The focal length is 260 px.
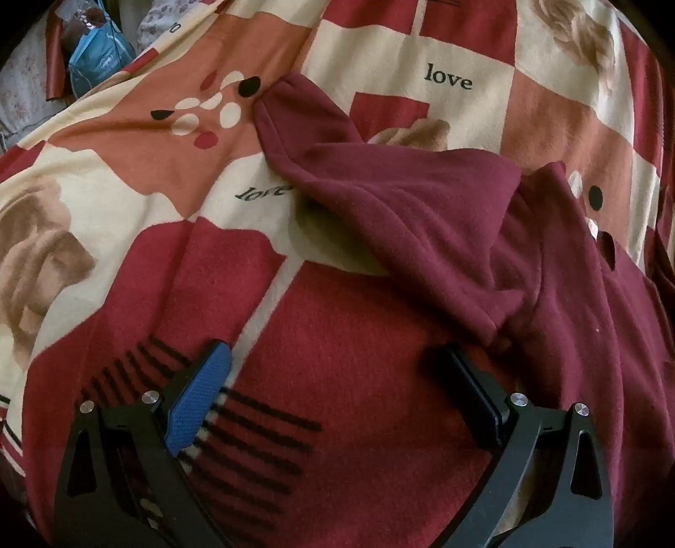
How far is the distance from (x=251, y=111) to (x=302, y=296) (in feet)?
0.861

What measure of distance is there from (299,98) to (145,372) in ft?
0.932

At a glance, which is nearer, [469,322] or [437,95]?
[469,322]

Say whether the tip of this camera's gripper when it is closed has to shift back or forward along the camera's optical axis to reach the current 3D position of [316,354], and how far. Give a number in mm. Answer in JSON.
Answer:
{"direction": "back", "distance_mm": 33}

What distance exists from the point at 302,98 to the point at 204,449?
30.7 cm

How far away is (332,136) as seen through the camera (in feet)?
0.753

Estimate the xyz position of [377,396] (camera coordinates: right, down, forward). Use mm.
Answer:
(16, 44, 87)

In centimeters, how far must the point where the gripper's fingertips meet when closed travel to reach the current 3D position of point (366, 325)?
3.1

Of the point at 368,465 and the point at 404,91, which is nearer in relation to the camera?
the point at 368,465

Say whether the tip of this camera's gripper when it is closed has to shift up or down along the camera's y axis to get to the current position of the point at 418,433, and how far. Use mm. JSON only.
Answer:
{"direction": "down", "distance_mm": 21}

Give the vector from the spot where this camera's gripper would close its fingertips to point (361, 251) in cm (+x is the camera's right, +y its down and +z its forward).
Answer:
(1.5, -4.8, 0.6)

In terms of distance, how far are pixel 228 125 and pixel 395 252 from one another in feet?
0.867

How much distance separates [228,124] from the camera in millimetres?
248

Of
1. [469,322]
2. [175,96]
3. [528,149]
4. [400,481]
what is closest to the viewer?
[400,481]

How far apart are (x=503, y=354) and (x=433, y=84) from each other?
267mm

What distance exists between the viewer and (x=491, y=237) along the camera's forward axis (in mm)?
111

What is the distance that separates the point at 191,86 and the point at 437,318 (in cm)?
37.2

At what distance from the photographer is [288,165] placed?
20.0 centimetres

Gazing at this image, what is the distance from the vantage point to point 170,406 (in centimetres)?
6.1

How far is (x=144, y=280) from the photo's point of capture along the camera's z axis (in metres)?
0.117

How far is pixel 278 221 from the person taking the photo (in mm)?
152

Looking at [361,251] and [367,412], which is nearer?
[367,412]

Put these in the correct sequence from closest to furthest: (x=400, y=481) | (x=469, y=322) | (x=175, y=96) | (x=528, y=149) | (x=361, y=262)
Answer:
1. (x=400, y=481)
2. (x=469, y=322)
3. (x=361, y=262)
4. (x=528, y=149)
5. (x=175, y=96)

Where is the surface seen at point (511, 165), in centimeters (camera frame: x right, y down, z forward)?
(11.9, -7.4, 13.1)

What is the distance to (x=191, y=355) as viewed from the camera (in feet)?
0.307

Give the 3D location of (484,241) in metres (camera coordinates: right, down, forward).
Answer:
(0.071, -0.016, 0.107)

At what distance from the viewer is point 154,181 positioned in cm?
19.2
